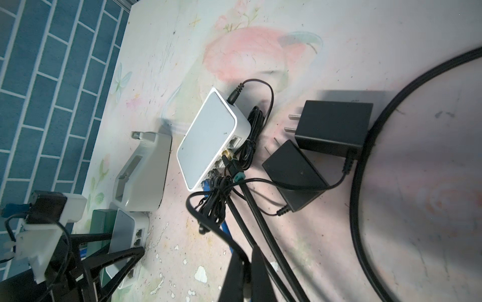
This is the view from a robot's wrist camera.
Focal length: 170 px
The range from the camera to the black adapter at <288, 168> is 146 mm.
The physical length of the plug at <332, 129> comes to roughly 74 mm.
